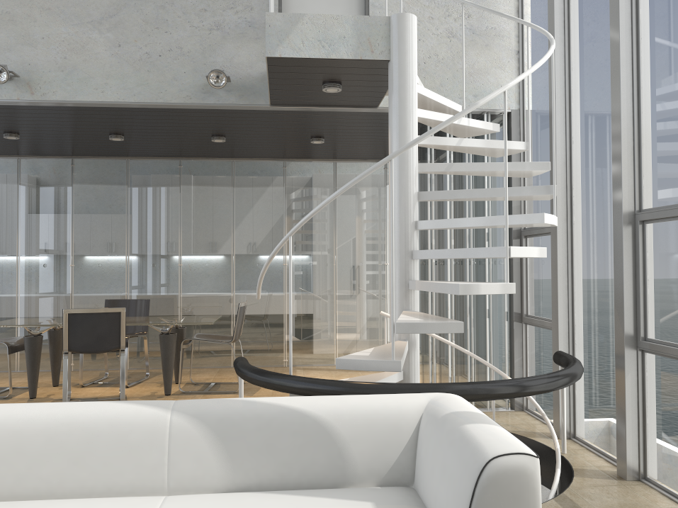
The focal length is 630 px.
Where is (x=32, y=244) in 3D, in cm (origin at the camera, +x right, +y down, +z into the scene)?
(-384, -12, 791)

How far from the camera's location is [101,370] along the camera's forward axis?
7918mm

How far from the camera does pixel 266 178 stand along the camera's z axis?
817 centimetres

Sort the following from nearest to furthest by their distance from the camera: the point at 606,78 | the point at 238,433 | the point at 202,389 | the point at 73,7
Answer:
the point at 238,433 < the point at 606,78 < the point at 73,7 < the point at 202,389

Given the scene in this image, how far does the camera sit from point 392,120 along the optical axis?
4252mm

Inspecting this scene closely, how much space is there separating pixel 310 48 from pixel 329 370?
15.1ft

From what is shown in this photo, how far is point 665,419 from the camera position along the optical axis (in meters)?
3.57

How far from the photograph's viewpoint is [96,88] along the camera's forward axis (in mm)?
5315

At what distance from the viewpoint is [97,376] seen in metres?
7.51

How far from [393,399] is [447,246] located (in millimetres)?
3019

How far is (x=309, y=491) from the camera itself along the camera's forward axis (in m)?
2.55

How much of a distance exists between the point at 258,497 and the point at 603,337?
110 inches

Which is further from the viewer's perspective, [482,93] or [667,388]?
[482,93]

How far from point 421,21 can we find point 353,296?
379 cm

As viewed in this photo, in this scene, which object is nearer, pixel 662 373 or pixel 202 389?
pixel 662 373

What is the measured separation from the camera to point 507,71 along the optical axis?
222 inches

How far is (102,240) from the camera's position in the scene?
798 cm

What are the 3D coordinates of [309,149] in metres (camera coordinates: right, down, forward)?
(-0.35, -1.25, 7.48)

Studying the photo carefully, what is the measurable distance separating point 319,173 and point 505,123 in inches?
195

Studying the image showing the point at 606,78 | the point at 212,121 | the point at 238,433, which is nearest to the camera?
the point at 238,433

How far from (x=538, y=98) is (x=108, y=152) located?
5.09 meters

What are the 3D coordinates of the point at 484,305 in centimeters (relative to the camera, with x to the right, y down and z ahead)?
(132, 46, 565)

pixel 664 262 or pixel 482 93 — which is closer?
pixel 664 262
